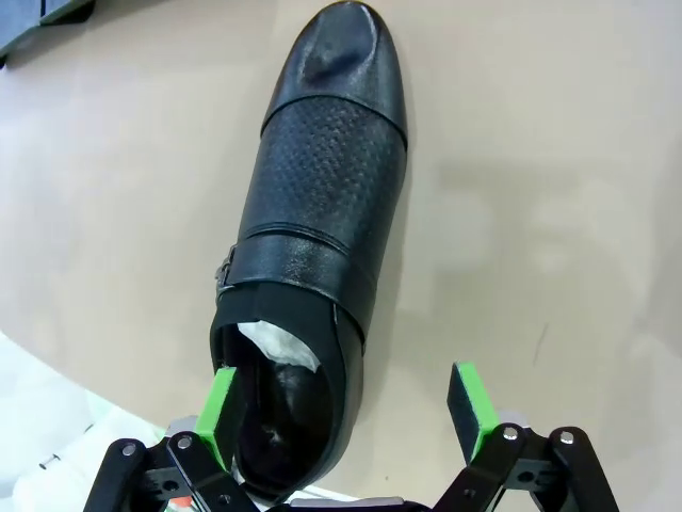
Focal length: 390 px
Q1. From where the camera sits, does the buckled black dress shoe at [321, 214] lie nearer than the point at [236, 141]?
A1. yep

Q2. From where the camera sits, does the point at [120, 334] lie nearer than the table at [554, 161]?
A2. nope

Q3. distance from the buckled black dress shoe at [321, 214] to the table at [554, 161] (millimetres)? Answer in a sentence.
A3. In the real scene, the buckled black dress shoe at [321, 214] and the table at [554, 161] are separated by 138 millimetres, point to point.

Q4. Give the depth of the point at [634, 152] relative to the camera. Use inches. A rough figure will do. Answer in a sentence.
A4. The range from the camera to the point at [634, 152] is 7 inches.

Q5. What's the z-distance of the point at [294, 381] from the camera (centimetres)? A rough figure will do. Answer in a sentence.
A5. Along the camera's viewing axis, the point at [294, 381] is 17 centimetres out.

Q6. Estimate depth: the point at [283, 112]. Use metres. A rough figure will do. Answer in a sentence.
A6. The camera is separated from the point at [283, 112] by 0.19 metres.

